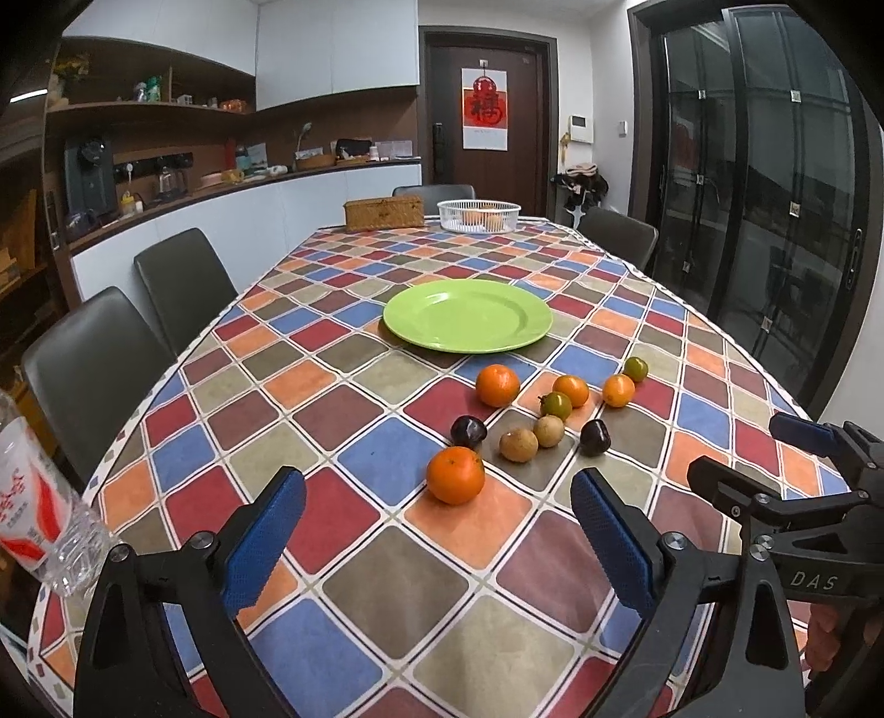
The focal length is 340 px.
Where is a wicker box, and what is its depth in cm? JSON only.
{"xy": [383, 214], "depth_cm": 98.1}
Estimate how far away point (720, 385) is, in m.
0.32
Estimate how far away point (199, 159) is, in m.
1.33
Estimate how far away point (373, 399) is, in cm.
32.2
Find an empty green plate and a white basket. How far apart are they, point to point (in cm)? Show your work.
Empty green plate: pixel (467, 315), depth ≈ 45.3 cm
White basket: pixel (478, 214), depth ≈ 87.0 cm
Gap in the image plane ≈ 37.6 cm
Depth gap = 87.0 - 45.3 = 41.7 cm
Distance = √(gap in the image plane² + depth gap²) = √(37.6² + 41.7²) = 56.1 cm
